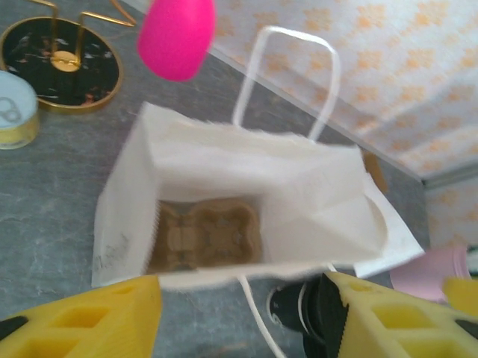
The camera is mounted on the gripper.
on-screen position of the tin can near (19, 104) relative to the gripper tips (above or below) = above
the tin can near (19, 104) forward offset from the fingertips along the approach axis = 10.8 inches
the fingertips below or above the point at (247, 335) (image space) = above
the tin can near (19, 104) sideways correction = left by 10.3 inches
